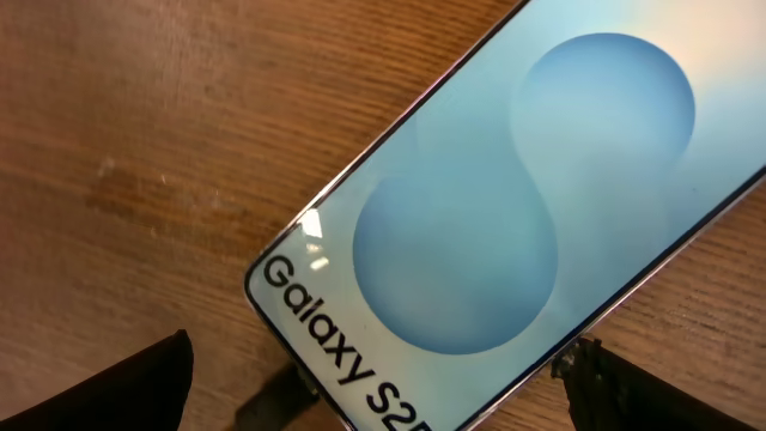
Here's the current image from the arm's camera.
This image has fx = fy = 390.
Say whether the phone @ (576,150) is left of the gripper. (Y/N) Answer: N
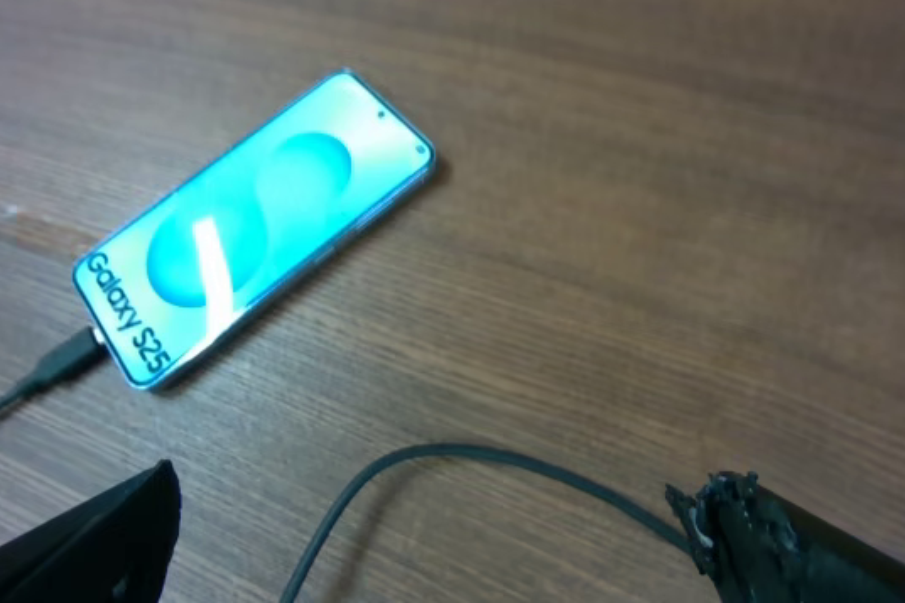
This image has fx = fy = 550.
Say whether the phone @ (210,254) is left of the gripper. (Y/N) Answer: Y
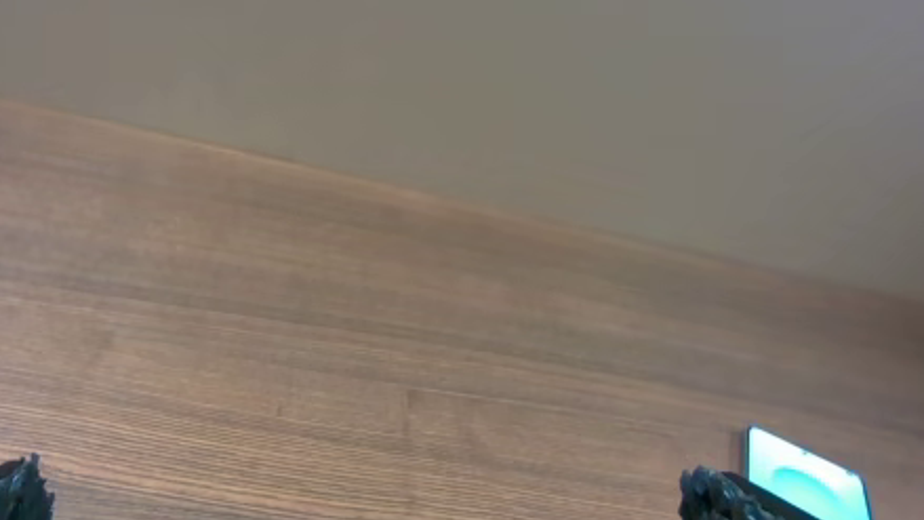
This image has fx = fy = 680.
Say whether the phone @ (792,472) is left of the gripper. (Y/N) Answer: N
